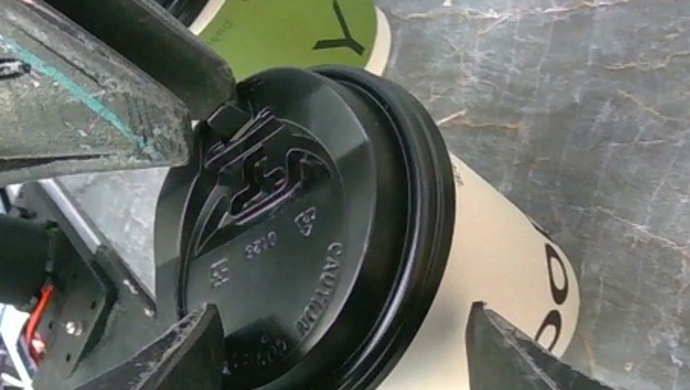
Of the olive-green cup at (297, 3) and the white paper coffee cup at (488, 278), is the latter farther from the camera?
nope
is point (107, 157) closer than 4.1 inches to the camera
nope
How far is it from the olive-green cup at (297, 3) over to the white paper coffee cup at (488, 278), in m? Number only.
0.155
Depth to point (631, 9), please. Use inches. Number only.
9.4
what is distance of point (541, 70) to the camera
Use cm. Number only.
25.7
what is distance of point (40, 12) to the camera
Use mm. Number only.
131
